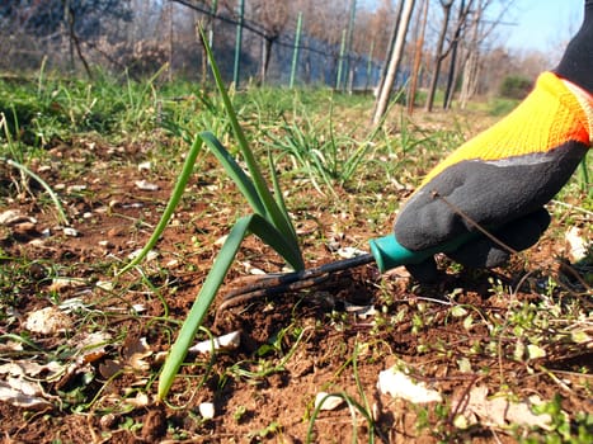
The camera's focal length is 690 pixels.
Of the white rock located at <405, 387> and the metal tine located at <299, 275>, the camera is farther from the metal tine.
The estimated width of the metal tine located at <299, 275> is 12 mm.
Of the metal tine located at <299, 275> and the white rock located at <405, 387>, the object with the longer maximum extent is the metal tine.
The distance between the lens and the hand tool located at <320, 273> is 484 mm.
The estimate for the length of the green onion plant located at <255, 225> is 254 mm.
